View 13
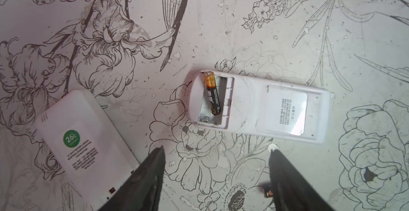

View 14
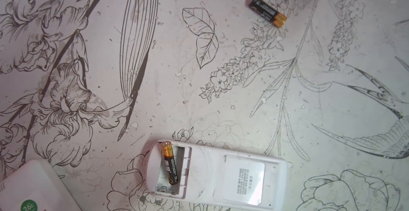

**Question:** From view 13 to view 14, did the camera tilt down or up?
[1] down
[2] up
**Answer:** 2

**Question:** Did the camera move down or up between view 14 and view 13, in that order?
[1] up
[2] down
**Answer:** 2

